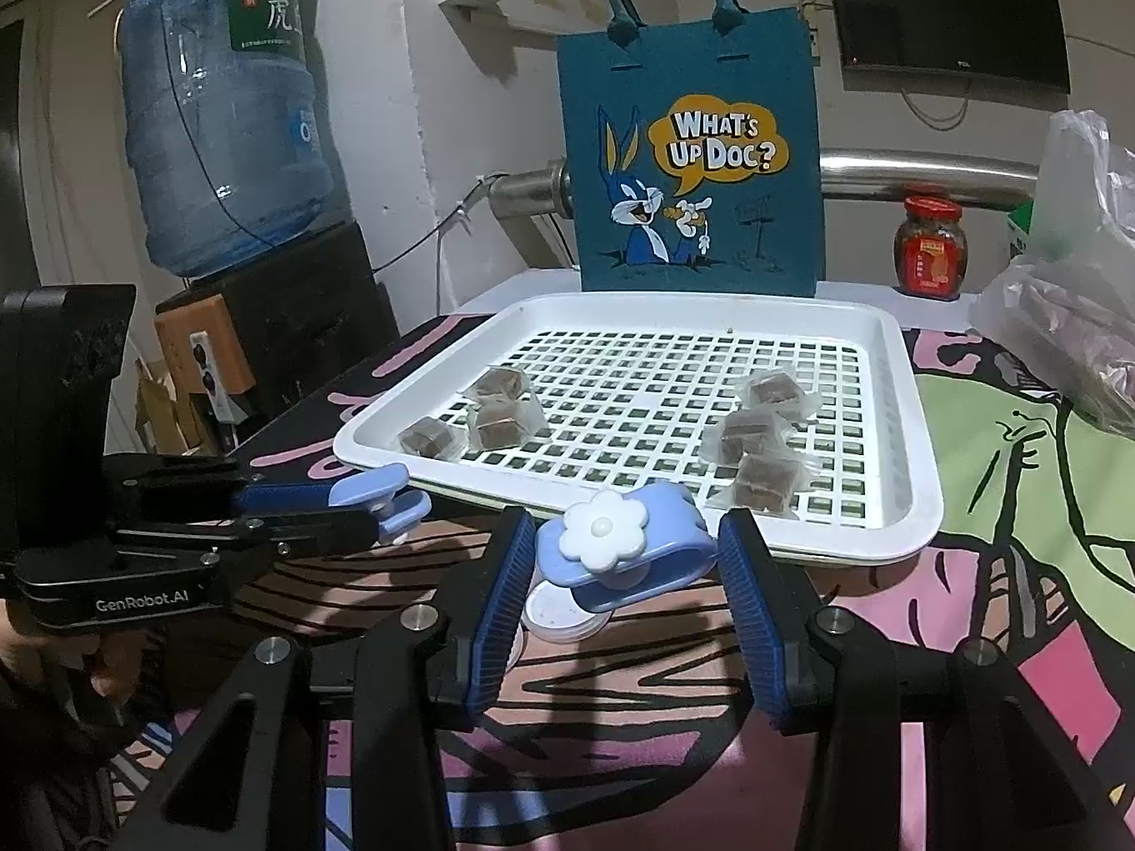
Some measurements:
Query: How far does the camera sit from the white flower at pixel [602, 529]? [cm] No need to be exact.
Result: About 12 centimetres.
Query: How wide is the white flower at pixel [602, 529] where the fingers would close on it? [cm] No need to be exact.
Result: My estimate is 2 centimetres.
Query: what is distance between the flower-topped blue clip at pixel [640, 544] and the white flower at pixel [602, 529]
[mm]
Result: Around 10 millimetres, point to point.
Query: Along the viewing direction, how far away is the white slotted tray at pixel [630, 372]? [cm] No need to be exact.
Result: Its depth is about 36 centimetres.
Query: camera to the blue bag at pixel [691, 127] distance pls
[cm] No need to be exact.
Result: I'd say 46 centimetres.
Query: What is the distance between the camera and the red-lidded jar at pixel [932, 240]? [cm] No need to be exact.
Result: 43 centimetres from the camera.
